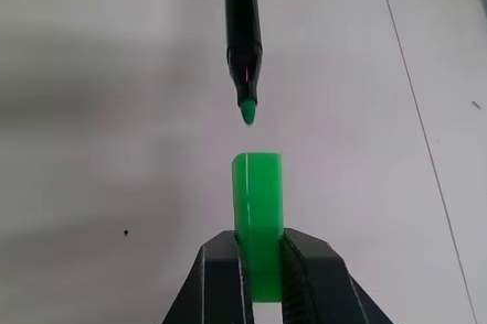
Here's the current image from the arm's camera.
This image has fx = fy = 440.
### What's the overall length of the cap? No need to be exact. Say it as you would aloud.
three centimetres

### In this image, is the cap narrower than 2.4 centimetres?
yes

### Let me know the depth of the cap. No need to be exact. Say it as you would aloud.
ten centimetres

